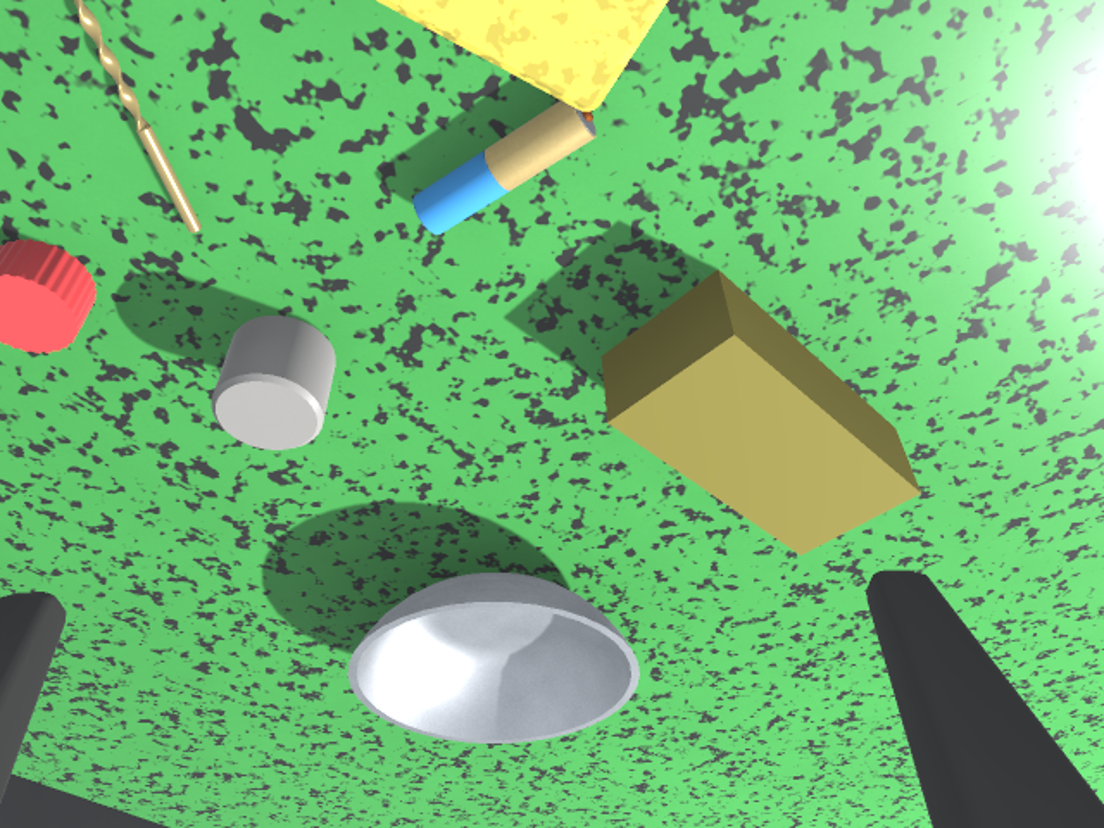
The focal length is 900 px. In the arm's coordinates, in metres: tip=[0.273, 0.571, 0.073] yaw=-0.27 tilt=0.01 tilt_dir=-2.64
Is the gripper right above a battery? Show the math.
Battery: pixel (504, 166)
Going straight down, the gripper lands at: (489, 155)
Gap right in the image ≈ 0.002 m
Gap up in the image ≈ -0.001 m
Image right, in the arm's axes = (cos(yaw), sin(yaw)) = (cos(-0.27), sin(-0.27)) = (0.964, -0.267)
Image up, in the arm's axes = (-sin(yaw), cos(yaw)) = (0.267, 0.964)
Move = gap right × image right + gap up × image up = 0.002 × (0.964, -0.267) + (-0.001) × (0.267, 0.964) = (0.002, -0.001) m
Goal = tip + move = (0.273, 0.571) + (0.002, -0.001) = (0.275, 0.570) m
Length of the move = √(0.002² + (-0.001)²) = 0.002 m
Lined up (within 0.02 m)? 0.002 < 0.02, so yes
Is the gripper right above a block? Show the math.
Block: pixel (754, 418)
Going straight down, the gripper lands at: (489, 155)
Gap right in the image ≈ 0.065 m
Gap up in the image ≈ -0.067 m
Image right, in the arm's axes = (cos(yaw), sin(yaw)) = (cos(-0.27), sin(-0.27)) = (0.964, -0.267)
Image up, in the arm's axes = (-sin(yaw), cos(yaw)) = (0.267, 0.964)
Move = gap right × image right + gap up × image up = 0.065 × (0.964, -0.267) + (-0.067) × (0.267, 0.964) = (0.045, -0.082) m
Goal = tip + move = (0.273, 0.571) + (0.045, -0.082) = (0.318, 0.489) m
Length of the move = √(0.045² + (-0.082)²) = 0.094 m
Lined up (within 0.02 m)? 0.094 ≥ 0.02, so no
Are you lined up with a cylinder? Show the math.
Cylinder: pixel (275, 383)
Going straight down, the gripper lands at: (489, 155)
Gap right in the image ≈ -0.055 m
Gap up in the image ≈ -0.052 m
Image right, in the arm's axes = (cos(yaw), sin(yaw)) = (cos(-0.27), sin(-0.27)) = (0.964, -0.267)
Image up, in the arm's axes = (-sin(yaw), cos(yaw)) = (0.267, 0.964)
Move = gap right × image right + gap up × image up = -0.055 × (0.964, -0.267) + (-0.052) × (0.267, 0.964) = (-0.067, -0.035) m
Goal = tip + move = (0.273, 0.571) + (-0.067, -0.035) = (0.206, 0.536) m
Length of the move = √((-0.067)² + (-0.035)²) = 0.076 m
Lined up (within 0.02 m)? 0.076 ≥ 0.02, so no
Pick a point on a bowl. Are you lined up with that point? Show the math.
Bowl: pixel (494, 661)
Going straight down, the gripper lands at: (489, 155)
Gap right in the image ≈ -0.012 m
Gap up in the image ≈ -0.226 m
Image right, in the arm's axes = (cos(yaw), sin(yaw)) = (cos(-0.27), sin(-0.27)) = (0.964, -0.267)
Image up, in the arm's axes = (-sin(yaw), cos(yaw)) = (0.267, 0.964)
Move = gap right × image right + gap up × image up = -0.012 × (0.964, -0.267) + (-0.226) × (0.267, 0.964) = (-0.072, -0.215) m
Goal = tip + move = (0.273, 0.571) + (-0.072, -0.215) = (0.201, 0.356) m
Length of the move = √((-0.072)² + (-0.215)²) = 0.227 m
Lined up (within 0.02 m)? 0.227 ≥ 0.02, so no
